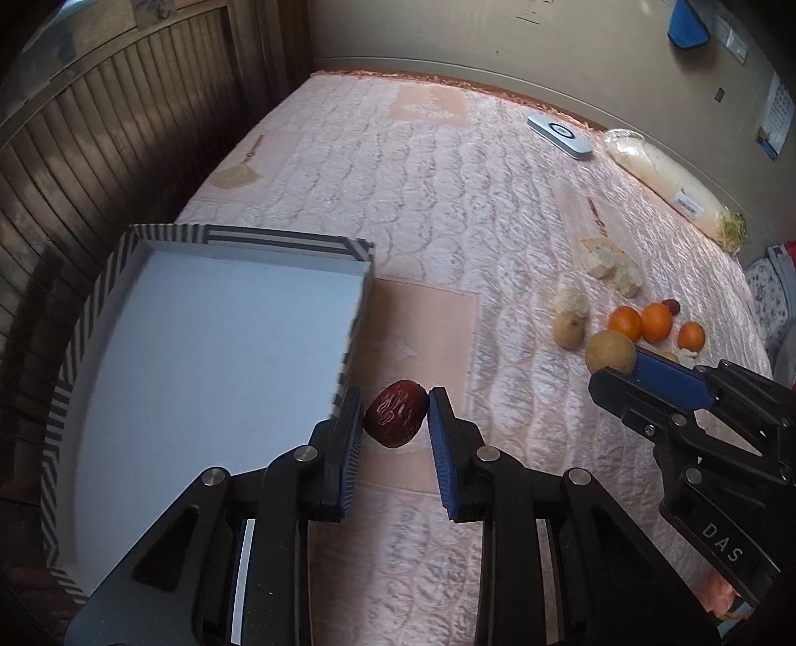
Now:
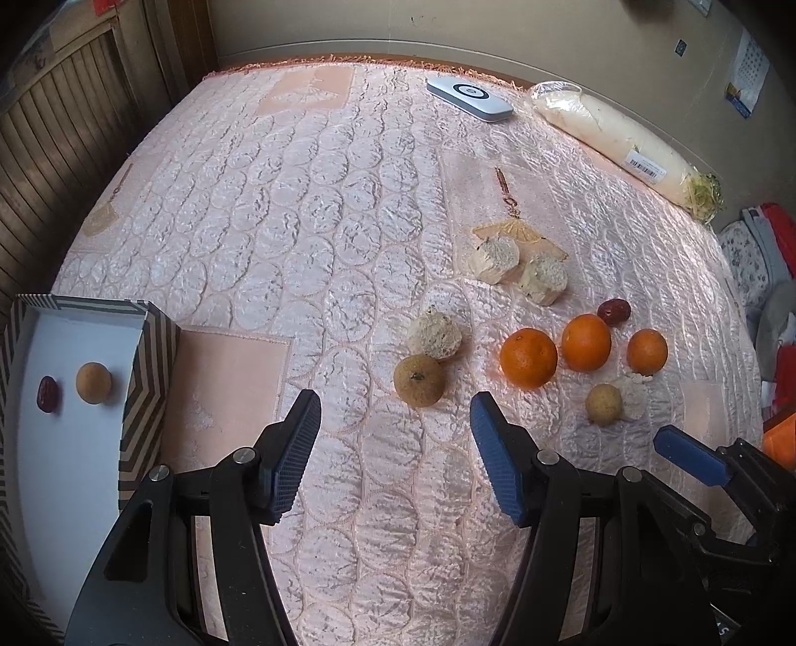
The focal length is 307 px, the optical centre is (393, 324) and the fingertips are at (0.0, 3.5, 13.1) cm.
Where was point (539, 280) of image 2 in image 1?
[628, 277]
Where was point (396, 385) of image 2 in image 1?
[555, 331]
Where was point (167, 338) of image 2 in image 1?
[372, 282]
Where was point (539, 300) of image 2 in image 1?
[624, 293]
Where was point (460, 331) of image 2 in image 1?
[588, 302]
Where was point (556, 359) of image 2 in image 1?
[641, 328]
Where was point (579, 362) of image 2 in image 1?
[654, 332]
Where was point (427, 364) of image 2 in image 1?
[577, 317]
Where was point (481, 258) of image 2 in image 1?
[593, 258]
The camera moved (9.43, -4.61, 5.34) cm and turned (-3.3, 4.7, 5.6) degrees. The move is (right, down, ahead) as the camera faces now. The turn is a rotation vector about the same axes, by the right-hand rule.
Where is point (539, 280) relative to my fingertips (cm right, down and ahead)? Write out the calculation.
Match in image 1: (628, 277)
Lens distortion: too large to triangulate
Depth by eye ≈ 16.9 cm
Right of the camera ≈ 8.7 cm
Down from the camera ≈ -2.7 cm
Offset = (right, down, depth) - fingertips = (8.7, -2.7, 16.9) - (0.0, 3.5, 13.1) = (8.7, -6.2, 3.8) cm
Between the fingers? no
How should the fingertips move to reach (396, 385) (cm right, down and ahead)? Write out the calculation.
Match in image 1: (555, 331)
Lens distortion: too large to triangulate
Depth by eye ≈ 14.1 cm
Right of the camera = (x - centre x) * depth / focal length = (396 - 393) * 14.1 / 307 = 0.1 cm
Down from the camera = (y - centre y) * depth / focal length = (385 - 324) * 14.1 / 307 = 2.8 cm
Offset = (right, down, depth) - fingertips = (0.1, 2.8, 14.1) - (0.0, 3.5, 13.1) = (0.1, -0.7, 1.0) cm
Between the fingers? maybe
